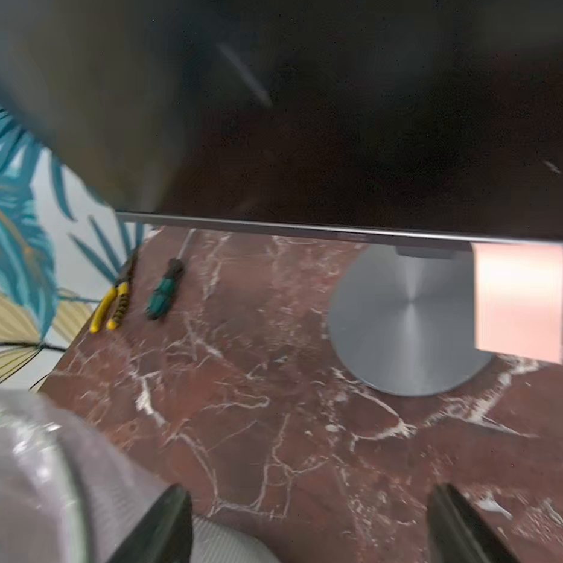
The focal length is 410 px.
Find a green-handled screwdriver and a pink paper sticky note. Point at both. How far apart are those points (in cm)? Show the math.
Green-handled screwdriver: pixel (166, 289), depth ≈ 63.0 cm
Pink paper sticky note: pixel (520, 274), depth ≈ 26.0 cm
Gap in the image plane ≈ 35.6 cm
Depth gap = 63.0 - 26.0 = 37.0 cm
Total distance = √(gap in the image plane² + depth gap²) = √(35.6² + 37.0²) = 51.3 cm
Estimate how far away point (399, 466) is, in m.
0.381
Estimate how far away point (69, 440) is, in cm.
19.3
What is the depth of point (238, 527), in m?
0.409
